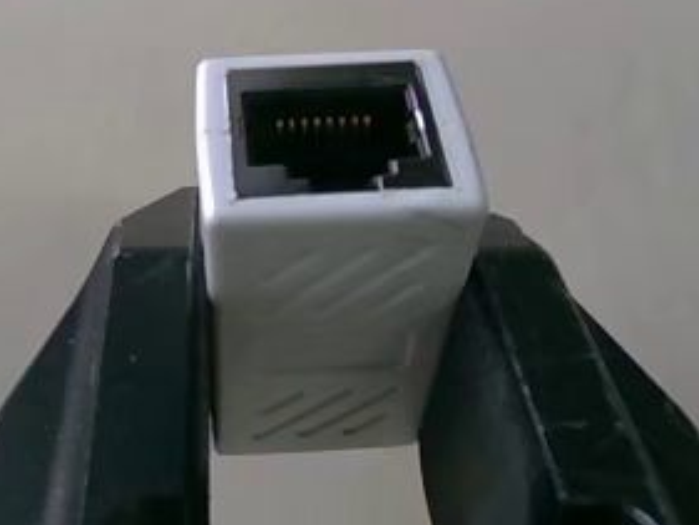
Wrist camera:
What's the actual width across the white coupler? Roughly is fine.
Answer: about 2 centimeters
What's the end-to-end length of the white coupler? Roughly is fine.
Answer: about 4 centimeters
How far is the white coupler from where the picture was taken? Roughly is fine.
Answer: about 7 centimeters
